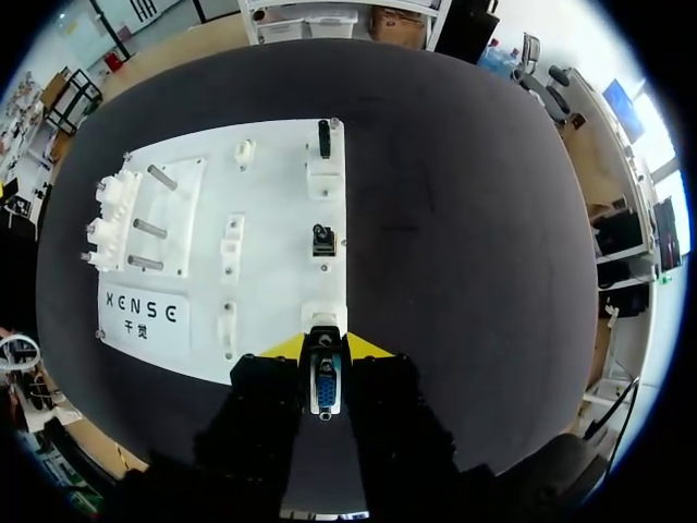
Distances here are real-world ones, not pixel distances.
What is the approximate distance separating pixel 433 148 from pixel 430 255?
0.387 feet

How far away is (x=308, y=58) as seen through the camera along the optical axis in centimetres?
23.8

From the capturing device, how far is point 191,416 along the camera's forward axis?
0.510 ft

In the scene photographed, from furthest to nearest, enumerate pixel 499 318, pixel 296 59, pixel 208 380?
pixel 296 59 > pixel 499 318 > pixel 208 380

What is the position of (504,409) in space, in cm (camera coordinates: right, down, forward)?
(19.5, 17.8, 16.5)

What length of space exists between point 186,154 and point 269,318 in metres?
0.20

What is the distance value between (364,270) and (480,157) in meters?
0.20

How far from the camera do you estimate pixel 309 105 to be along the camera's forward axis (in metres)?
0.22

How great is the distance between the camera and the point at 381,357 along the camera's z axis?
8.4 centimetres

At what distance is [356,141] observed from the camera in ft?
0.69

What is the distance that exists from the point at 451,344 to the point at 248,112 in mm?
322

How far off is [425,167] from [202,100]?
0.30 meters

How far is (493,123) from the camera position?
0.750 ft

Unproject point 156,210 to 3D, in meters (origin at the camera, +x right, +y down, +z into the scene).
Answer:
(-0.184, -0.045, 0.180)

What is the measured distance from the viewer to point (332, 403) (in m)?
0.10

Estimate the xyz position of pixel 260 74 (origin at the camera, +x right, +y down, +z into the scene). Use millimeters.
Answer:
(-102, -245, 230)

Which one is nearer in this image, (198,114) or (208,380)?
(208,380)

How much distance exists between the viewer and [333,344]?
0.11 meters

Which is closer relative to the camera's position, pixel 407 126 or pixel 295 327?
pixel 295 327

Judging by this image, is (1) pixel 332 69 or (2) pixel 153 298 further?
(1) pixel 332 69

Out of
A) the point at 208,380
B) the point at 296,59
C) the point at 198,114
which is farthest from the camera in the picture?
the point at 296,59

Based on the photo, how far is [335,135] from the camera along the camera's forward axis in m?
0.18

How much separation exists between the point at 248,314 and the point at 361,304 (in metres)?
0.09
